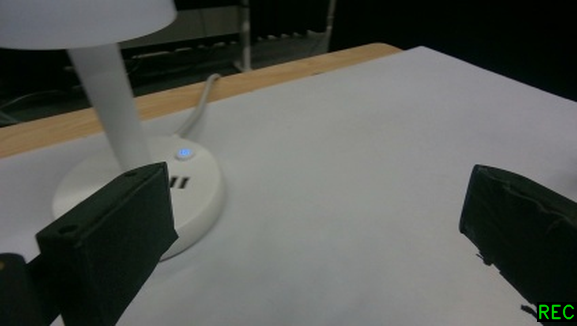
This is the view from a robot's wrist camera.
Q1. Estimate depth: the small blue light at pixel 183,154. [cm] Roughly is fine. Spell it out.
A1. Twenty-four centimetres.

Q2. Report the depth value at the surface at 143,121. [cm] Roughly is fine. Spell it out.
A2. Thirty-three centimetres.

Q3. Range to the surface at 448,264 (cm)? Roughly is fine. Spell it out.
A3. Twenty-two centimetres.

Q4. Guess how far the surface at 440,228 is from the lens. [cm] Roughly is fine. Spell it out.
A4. Twenty-four centimetres.

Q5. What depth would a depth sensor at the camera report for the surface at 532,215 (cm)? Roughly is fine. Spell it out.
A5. Six centimetres.

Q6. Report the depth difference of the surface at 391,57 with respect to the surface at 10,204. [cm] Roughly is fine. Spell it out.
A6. Twenty-nine centimetres.

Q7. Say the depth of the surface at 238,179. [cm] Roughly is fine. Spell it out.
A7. Twenty-seven centimetres.

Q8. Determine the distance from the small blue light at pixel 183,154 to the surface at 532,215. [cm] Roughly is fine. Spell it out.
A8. Twenty-three centimetres.

